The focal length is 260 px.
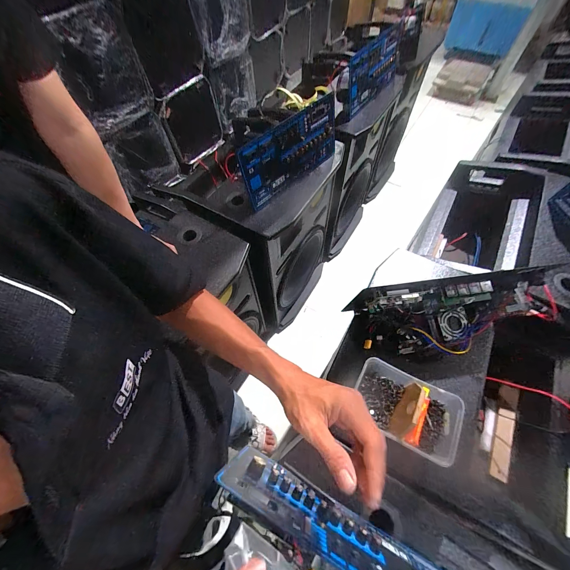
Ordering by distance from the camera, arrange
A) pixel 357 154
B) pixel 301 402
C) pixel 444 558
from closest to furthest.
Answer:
pixel 301 402 → pixel 444 558 → pixel 357 154

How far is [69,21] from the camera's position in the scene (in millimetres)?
819

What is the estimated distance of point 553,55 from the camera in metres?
1.310

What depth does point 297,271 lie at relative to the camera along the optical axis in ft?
4.014

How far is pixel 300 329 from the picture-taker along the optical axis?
144.9cm

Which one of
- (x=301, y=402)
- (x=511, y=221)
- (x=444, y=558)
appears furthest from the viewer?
(x=511, y=221)

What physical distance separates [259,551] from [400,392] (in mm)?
339

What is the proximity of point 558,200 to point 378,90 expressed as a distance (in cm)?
72.7

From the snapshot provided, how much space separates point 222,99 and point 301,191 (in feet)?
3.305

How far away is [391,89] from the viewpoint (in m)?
1.108

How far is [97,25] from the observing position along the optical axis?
33.75 inches

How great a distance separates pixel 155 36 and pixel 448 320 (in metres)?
1.345

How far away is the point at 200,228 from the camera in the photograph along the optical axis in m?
0.755

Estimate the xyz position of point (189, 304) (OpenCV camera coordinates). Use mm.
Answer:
(-133, 28, 367)

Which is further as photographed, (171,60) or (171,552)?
(171,60)

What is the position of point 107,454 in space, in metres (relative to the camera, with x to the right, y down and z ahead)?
(-0.150, 0.143, 0.223)

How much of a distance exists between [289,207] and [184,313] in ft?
1.757

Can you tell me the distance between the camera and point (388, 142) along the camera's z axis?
158.5cm

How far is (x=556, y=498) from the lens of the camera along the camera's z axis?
0.566 metres

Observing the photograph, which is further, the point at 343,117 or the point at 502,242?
the point at 343,117

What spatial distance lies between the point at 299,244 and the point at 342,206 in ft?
1.420

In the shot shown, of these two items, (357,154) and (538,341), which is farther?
(357,154)

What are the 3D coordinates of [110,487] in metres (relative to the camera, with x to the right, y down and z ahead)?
(-0.147, 0.170, 0.223)
